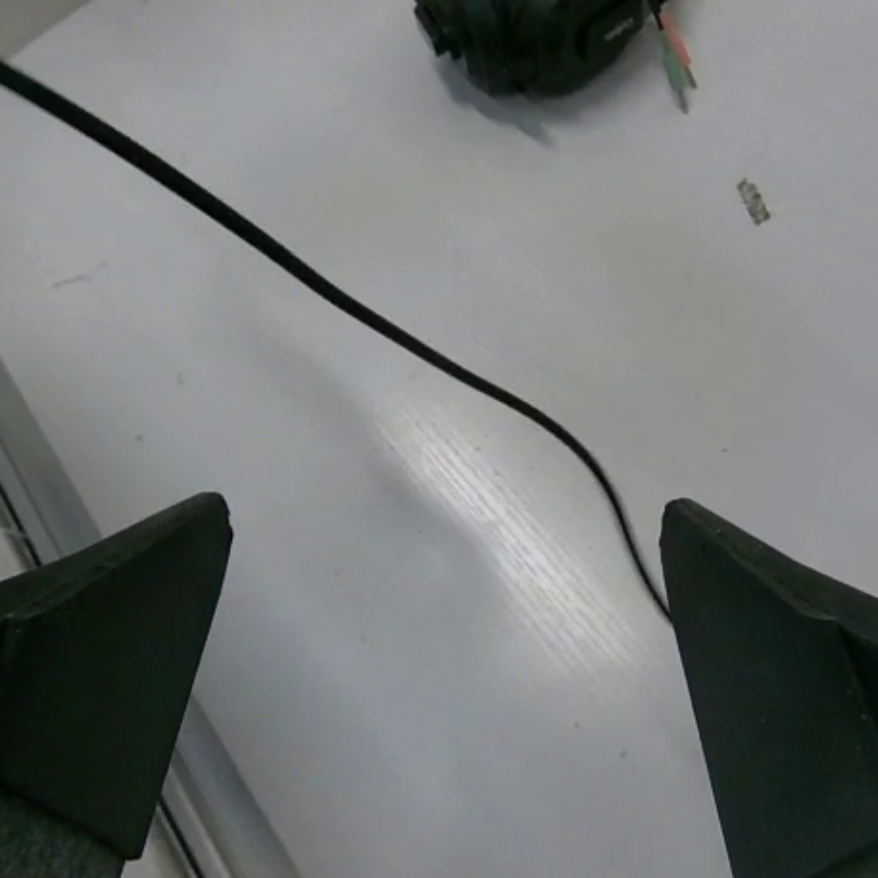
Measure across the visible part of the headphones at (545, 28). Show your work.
True span ≈ 13.2 cm
Endpoints: (421, 28), (640, 28)
Span in pixels = 640 - 421 = 219 px
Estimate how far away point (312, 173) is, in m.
0.485
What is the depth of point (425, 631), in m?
0.346
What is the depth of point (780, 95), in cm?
43.4
